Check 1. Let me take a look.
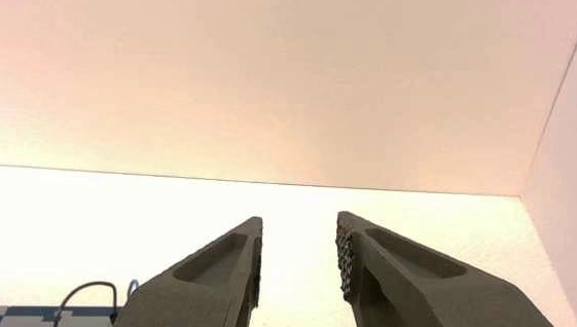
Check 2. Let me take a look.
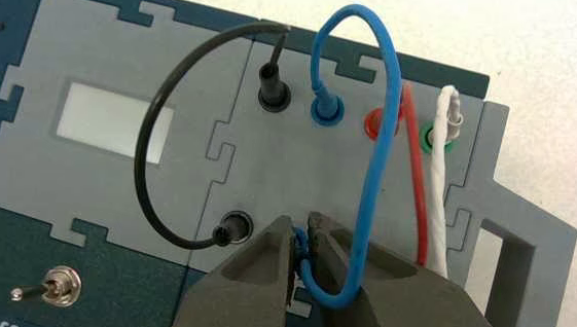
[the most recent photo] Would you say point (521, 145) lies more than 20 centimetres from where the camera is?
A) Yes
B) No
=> A
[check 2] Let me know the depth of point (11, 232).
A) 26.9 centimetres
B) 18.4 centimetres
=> B
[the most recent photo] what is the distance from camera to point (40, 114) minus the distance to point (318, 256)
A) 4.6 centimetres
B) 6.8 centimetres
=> B
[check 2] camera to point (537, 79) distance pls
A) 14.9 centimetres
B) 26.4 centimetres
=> B
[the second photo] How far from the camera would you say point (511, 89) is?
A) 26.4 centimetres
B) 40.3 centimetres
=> A
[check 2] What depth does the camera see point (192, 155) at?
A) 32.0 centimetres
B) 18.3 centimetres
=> B
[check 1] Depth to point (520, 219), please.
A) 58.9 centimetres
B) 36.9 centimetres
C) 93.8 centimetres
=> A
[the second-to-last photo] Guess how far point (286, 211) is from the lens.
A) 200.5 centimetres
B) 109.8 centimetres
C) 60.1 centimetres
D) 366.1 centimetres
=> C
